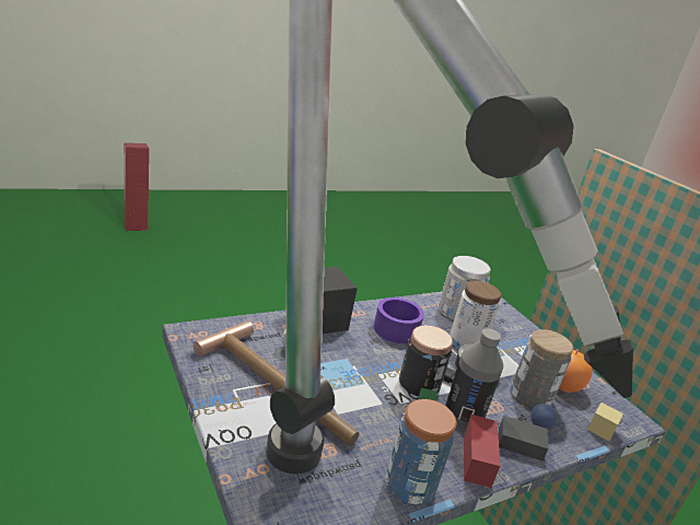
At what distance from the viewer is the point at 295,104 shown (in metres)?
0.62

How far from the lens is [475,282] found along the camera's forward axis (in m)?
1.11

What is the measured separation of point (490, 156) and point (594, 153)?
1053 millimetres

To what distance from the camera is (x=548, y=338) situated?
0.98m

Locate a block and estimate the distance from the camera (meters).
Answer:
(605,421), 0.950 meters

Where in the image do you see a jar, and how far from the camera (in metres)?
(458, 280), 1.178 metres

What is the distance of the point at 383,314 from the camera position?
1.10 m

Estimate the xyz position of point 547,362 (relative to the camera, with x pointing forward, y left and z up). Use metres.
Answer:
(0.951, -0.332, -0.169)

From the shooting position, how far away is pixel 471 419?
0.88 metres

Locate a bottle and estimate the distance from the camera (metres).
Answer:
[476,378], 0.880 metres

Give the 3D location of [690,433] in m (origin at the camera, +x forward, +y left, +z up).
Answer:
(1.185, -0.721, -0.362)

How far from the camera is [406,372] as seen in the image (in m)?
0.97

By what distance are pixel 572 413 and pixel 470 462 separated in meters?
0.30

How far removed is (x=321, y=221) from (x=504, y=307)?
0.77 meters

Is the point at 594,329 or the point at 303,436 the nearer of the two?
the point at 594,329

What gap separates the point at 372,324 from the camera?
3.791ft

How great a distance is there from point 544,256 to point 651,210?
0.93m

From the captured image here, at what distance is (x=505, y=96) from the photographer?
0.41 m

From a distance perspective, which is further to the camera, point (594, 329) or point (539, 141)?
point (594, 329)

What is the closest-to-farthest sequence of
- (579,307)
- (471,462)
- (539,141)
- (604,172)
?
(539,141)
(579,307)
(471,462)
(604,172)
